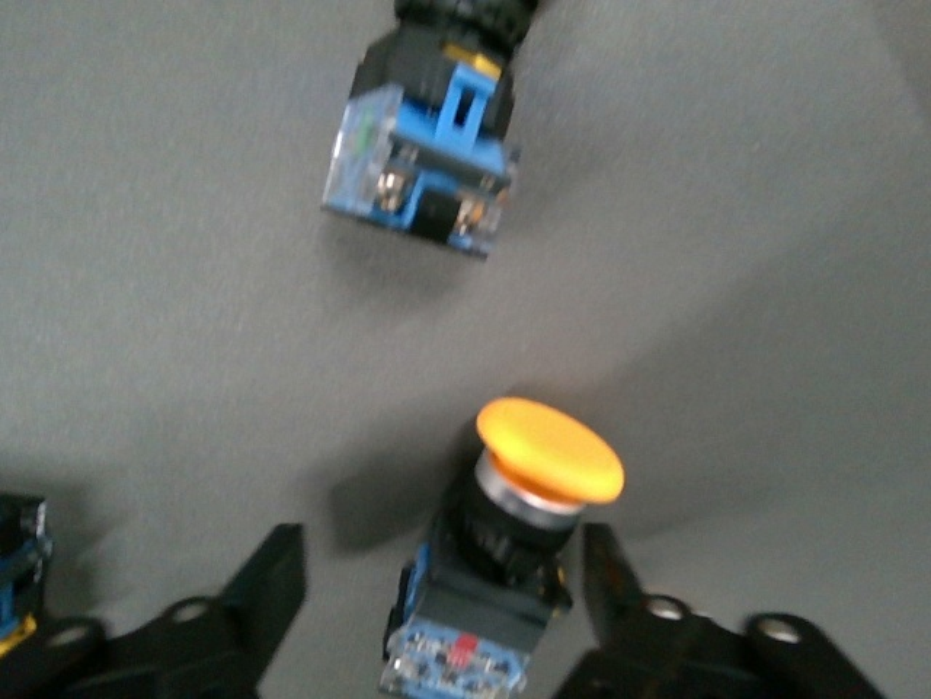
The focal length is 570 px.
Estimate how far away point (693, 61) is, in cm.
13.9
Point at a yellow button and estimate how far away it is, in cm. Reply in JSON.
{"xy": [544, 450], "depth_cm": 13.5}
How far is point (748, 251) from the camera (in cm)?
15.0
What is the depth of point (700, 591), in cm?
17.2
